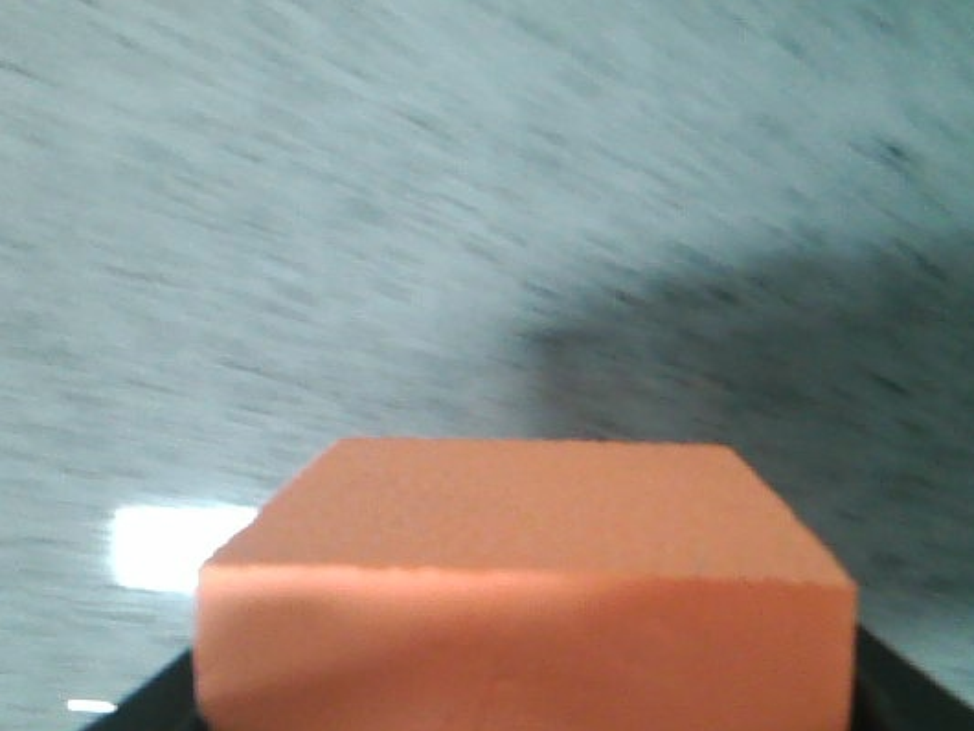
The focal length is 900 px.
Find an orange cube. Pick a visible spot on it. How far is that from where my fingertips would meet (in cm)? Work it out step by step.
Where the fingertips would meet: at (544, 636), depth ≈ 11.7 cm
Orange cube: at (524, 640), depth ≈ 7.6 cm
Ahead = object depth - fingertip depth = 7.6 - 11.7 = -4.1 cm
Right of the fingertips ≈ -0.3 cm
Down from the fingertips ≈ -1.1 cm
Distance = sqrt(ahead^2 + right^2 + down^2) = sqrt((-4.1)^2 + (-0.3)^2 + (-1.1)^2) = 4.3 cm
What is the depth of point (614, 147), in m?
0.171
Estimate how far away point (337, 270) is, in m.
0.181
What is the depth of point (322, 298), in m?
0.182
